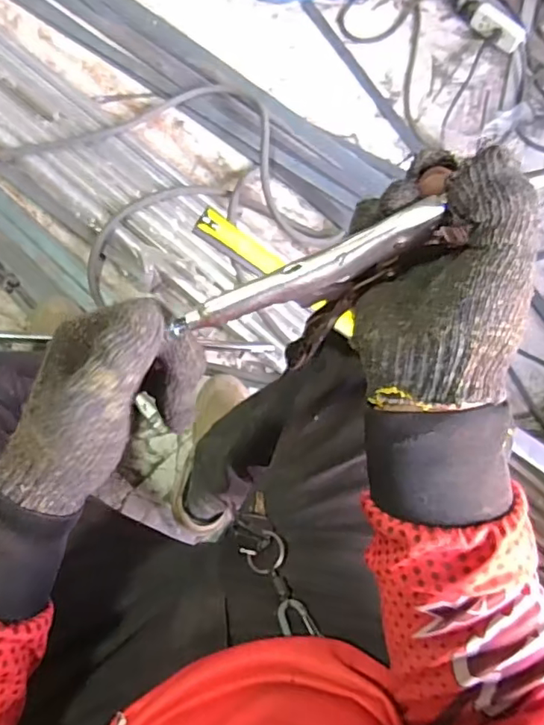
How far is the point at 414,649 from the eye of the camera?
315 mm

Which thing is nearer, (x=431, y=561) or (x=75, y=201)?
(x=431, y=561)

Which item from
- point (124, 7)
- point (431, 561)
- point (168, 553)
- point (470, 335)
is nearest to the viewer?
point (470, 335)

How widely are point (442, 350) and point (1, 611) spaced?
10.43 inches

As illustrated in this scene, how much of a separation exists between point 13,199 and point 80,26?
1.243 feet

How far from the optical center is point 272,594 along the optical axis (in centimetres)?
40.0

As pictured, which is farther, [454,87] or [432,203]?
[454,87]

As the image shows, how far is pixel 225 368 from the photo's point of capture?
38.01 inches

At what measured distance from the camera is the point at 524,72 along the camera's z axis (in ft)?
3.586

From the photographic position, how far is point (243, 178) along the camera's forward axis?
39.60 inches

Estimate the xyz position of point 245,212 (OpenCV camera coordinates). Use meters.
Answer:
(-0.050, -0.274, 1.003)

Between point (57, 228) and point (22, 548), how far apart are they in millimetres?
804

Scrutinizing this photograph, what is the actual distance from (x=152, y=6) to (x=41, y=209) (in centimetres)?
46.7

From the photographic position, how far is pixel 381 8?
3.614 ft

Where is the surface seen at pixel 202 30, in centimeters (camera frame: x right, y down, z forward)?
(-13.6, -64.9, 106.5)

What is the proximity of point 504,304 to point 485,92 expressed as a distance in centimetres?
102.3

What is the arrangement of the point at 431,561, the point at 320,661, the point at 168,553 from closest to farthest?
the point at 431,561, the point at 320,661, the point at 168,553

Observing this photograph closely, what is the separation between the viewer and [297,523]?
455 mm

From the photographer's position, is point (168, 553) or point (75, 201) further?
point (75, 201)

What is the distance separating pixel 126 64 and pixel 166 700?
1.068 m

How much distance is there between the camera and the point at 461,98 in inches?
42.84

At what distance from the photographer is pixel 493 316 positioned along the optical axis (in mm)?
258

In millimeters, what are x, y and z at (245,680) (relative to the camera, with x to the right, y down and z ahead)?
(-16, 191, 335)
